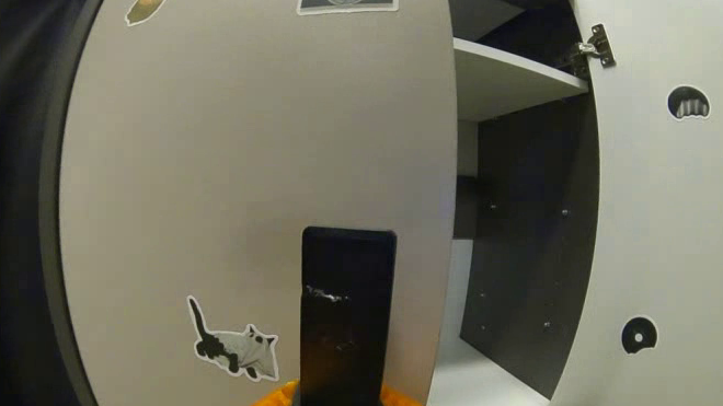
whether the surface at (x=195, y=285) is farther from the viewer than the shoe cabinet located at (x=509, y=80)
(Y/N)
N
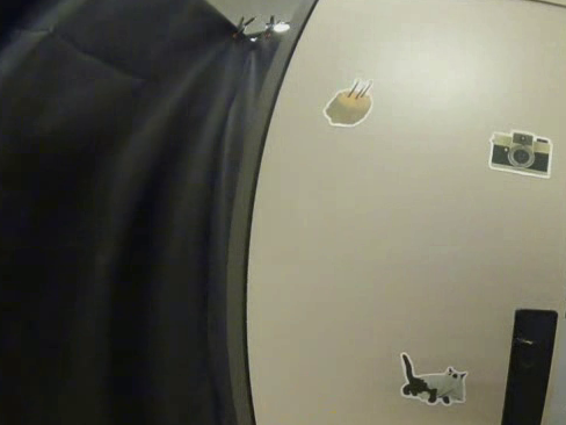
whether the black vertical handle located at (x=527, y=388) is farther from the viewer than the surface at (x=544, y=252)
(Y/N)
N
